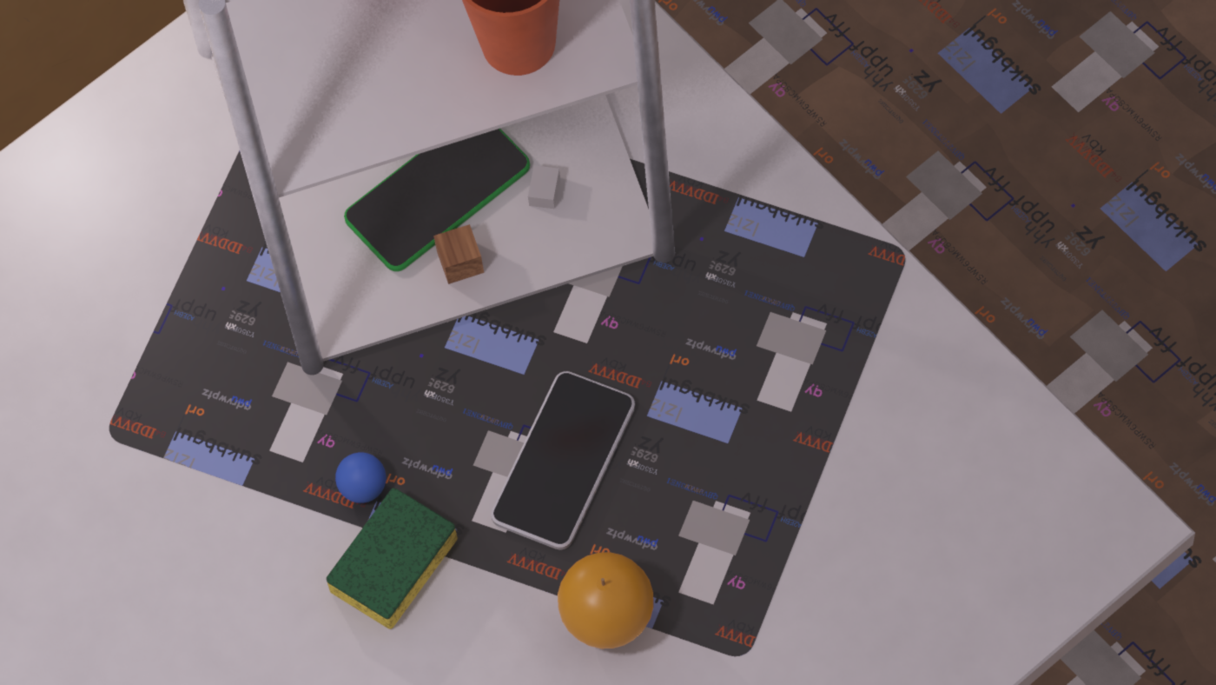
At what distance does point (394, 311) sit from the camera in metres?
3.31

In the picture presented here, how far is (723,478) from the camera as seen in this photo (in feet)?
10.64

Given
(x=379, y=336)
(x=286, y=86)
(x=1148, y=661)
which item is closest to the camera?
(x=286, y=86)

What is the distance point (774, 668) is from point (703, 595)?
0.08 meters

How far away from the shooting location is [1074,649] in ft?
12.65

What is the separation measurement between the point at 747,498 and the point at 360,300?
0.36 m

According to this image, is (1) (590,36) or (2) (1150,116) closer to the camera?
(1) (590,36)

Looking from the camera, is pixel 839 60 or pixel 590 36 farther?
pixel 839 60

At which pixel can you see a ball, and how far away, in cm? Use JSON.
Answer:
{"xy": [360, 477], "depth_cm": 321.7}

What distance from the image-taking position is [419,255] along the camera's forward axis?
131.02 inches

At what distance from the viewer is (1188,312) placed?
3996 mm

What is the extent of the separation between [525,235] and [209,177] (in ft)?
0.88

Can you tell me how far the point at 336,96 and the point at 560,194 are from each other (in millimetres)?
334

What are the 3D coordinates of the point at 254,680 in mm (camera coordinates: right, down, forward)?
(-275, 263, 3192)

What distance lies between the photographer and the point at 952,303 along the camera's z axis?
3.30m

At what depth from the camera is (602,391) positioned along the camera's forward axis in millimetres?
3271

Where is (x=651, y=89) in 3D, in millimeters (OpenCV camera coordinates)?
(33, -188, 3059)

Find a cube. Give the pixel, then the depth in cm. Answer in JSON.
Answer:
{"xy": [459, 254], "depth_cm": 329.8}

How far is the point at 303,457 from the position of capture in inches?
128.69
